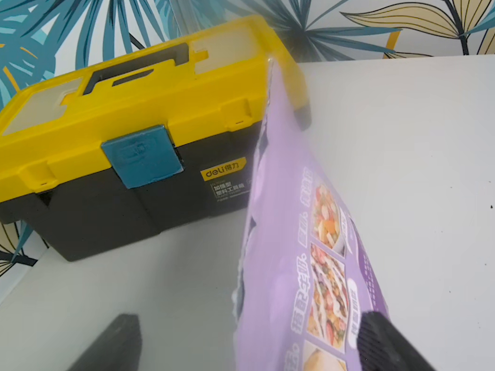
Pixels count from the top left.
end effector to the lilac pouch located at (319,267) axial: 5.0 centimeters
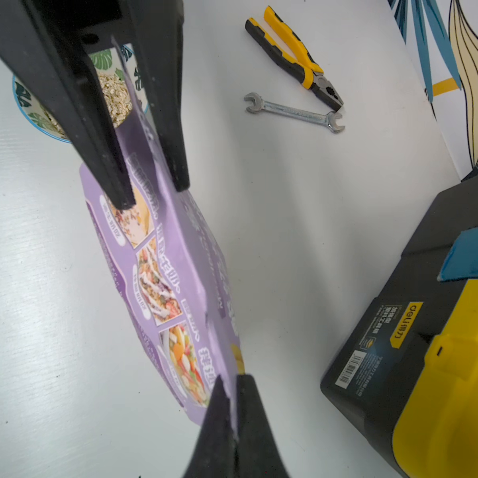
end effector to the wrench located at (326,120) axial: 35.4 centimeters
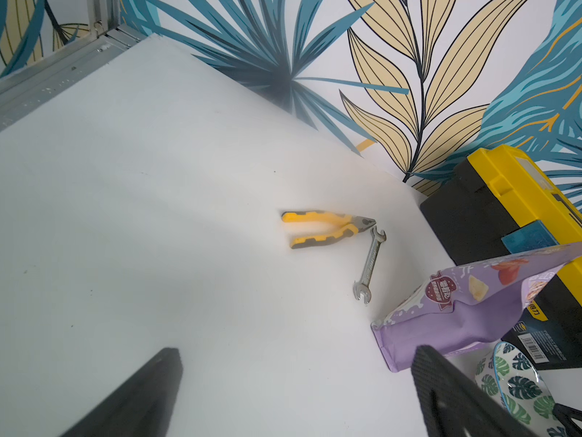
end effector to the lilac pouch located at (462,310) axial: 11.4 centimeters
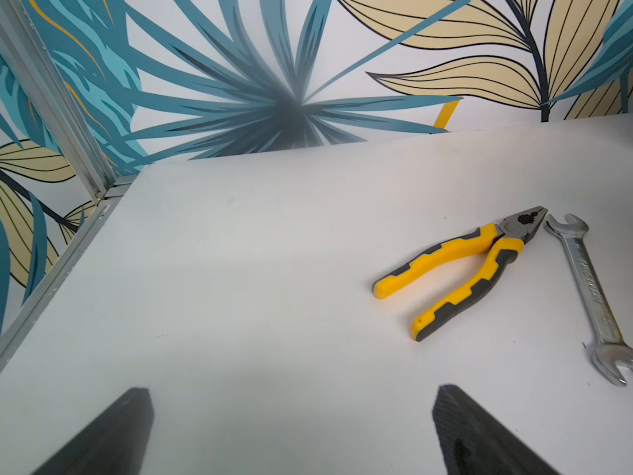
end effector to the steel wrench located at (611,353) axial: 6.8 centimeters
